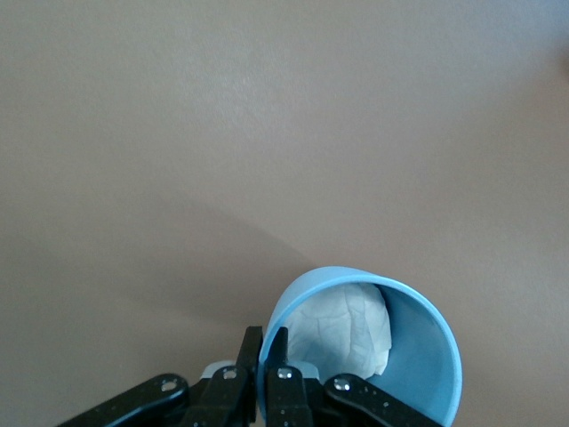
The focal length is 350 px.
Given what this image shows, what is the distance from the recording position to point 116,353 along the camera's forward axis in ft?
0.802

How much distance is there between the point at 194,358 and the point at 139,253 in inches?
3.35

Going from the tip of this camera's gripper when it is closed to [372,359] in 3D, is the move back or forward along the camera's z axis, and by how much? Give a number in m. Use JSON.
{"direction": "forward", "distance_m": 0.027}

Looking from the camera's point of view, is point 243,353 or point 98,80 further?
point 98,80

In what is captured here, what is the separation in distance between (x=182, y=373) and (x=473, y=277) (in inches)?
9.02

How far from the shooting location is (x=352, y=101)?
0.242 meters

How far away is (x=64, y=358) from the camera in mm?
242

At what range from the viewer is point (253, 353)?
0.448 feet

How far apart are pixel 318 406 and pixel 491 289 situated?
8.43 inches

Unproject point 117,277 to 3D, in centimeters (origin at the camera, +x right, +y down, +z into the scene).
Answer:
(-11.9, 4.2, 24.0)

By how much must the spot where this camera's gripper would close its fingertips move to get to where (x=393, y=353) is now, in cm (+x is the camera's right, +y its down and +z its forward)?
(6.9, 1.4, 2.7)

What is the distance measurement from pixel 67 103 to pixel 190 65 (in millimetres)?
86

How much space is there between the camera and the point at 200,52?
231mm

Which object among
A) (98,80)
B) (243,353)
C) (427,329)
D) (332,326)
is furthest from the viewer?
(98,80)

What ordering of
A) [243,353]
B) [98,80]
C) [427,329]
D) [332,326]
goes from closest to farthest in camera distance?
[243,353], [427,329], [332,326], [98,80]

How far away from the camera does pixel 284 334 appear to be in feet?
0.507

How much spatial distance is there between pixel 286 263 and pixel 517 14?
0.801ft

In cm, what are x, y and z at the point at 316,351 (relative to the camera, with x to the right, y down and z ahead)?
(1.6, 7.5, 19.1)

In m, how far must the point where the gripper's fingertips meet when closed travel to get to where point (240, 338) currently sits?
0.093

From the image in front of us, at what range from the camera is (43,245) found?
0.766 ft

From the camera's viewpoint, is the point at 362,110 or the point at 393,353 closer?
the point at 393,353

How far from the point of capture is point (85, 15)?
0.732 ft

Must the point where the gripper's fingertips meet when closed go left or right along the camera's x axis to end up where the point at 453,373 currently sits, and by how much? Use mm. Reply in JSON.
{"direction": "right", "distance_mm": 82}

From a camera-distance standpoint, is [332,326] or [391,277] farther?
[391,277]

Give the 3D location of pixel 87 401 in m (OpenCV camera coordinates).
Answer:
(-0.144, 0.133, 0.246)

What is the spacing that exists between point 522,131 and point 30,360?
1.285ft

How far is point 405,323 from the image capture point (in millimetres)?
185
